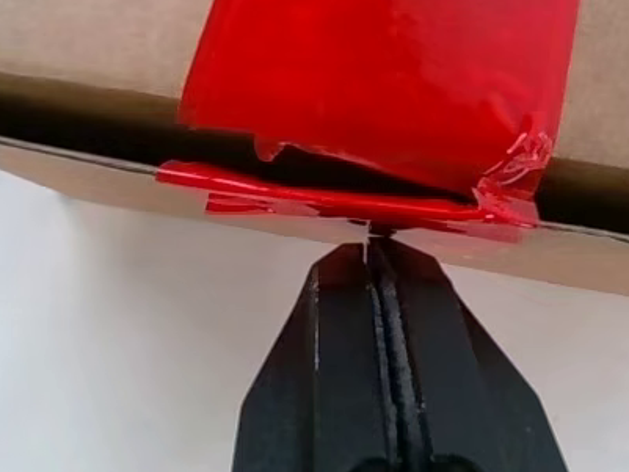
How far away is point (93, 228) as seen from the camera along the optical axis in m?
0.142

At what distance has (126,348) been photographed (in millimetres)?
135

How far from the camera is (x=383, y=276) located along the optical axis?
0.077 meters

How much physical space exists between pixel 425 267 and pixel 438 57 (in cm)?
2.6

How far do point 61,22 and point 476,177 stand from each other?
2.26 inches

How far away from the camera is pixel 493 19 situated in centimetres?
7.4

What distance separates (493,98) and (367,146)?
16 millimetres

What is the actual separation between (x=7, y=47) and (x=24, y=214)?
0.235 ft

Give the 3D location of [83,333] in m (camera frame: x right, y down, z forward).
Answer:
(-0.050, 0.021, 0.137)

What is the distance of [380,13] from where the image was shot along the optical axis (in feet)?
0.248

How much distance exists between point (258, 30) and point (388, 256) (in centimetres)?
3.3

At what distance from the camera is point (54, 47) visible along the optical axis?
0.265 feet

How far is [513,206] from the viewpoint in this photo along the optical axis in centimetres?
7.0

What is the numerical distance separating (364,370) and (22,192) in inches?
4.42

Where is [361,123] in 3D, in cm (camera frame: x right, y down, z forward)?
(0.6, -1.3, 7.1)

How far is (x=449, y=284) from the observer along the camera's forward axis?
2.93 inches

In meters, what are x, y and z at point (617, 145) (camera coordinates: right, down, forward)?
(0.036, -0.011, 0.072)

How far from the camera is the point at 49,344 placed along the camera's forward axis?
0.137m
